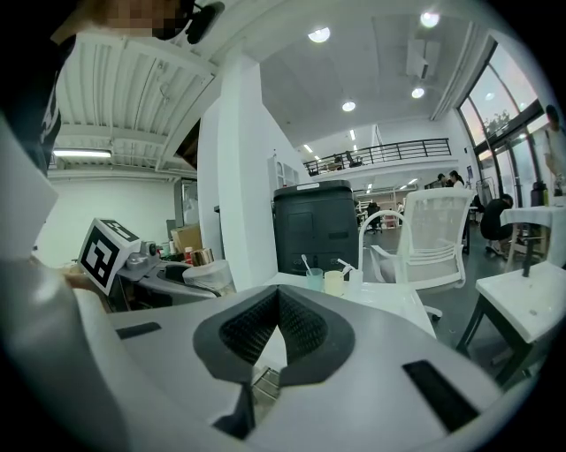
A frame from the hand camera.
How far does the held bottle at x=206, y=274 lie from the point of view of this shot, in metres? approx. 0.144 metres
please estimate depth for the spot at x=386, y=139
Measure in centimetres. approx. 411.5 centimetres
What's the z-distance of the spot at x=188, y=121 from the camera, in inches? approx. 54.0 inches
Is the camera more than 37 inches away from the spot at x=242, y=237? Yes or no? no
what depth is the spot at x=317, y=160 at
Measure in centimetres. approx. 575.6 centimetres
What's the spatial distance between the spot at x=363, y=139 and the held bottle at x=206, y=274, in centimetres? approx. 689.8 centimetres
